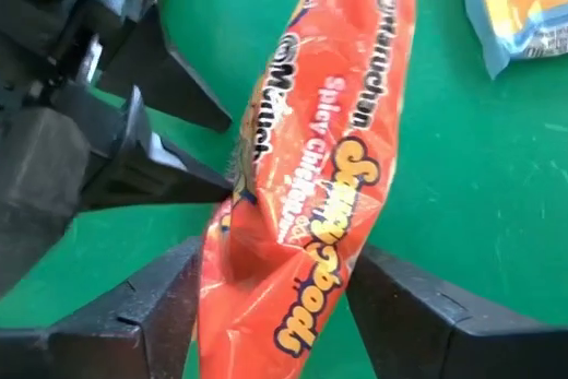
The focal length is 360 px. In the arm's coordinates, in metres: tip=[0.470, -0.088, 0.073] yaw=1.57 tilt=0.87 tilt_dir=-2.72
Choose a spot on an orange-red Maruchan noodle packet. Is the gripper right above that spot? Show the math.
Orange-red Maruchan noodle packet: at (319, 164)
Going straight down, the gripper lands at: (280, 256)
Offset right in the image ≈ 0.019 m
Offset up in the image ≈ 0.018 m
Image right, in the arm's axes = (cos(yaw), sin(yaw)) = (cos(1.57), sin(1.57)) = (0.001, 1.000)
Image up, in the arm's axes = (-sin(yaw), cos(yaw)) = (-1.000, 0.001)
Move = offset right * image right + offset up * image up = 0.019 * (0.001, 1.000) + 0.018 * (-1.000, 0.001) = (-0.018, 0.019) m
Goal = tip + move = (0.470, -0.088) + (-0.018, 0.019) = (0.452, -0.069) m
Distance to move = sqrt((-0.018)^2 + 0.019^2) = 0.026 m
Lined up (within 0.02 m)? 0.026 >= 0.02, so no
